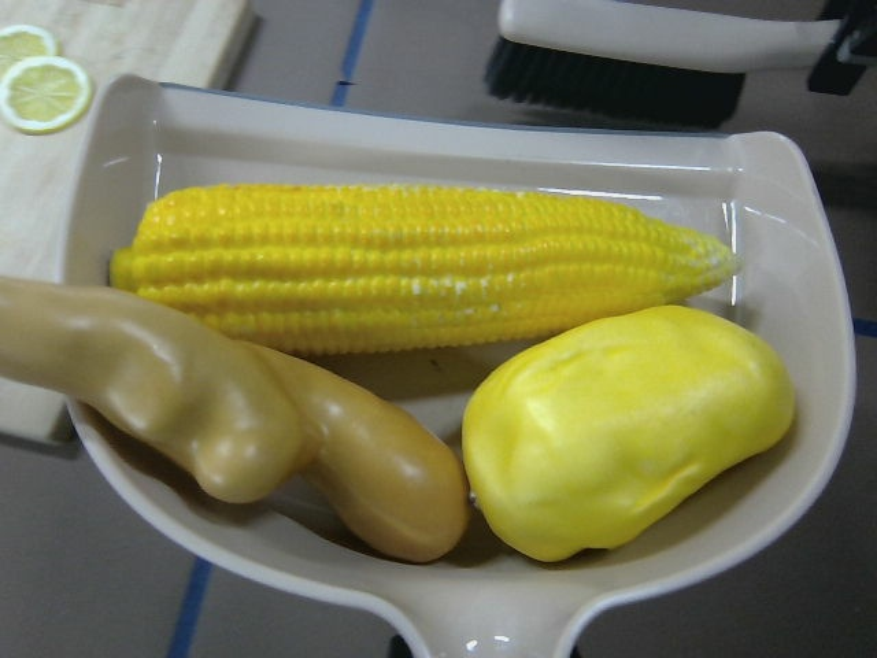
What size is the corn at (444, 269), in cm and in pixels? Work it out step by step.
Physical size ≈ 18.6 cm
Edges: (111, 269), (735, 269)
Size in pixels = 735 - 111 = 624 px
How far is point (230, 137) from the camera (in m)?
0.23
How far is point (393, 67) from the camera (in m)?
0.43
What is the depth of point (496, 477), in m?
0.16
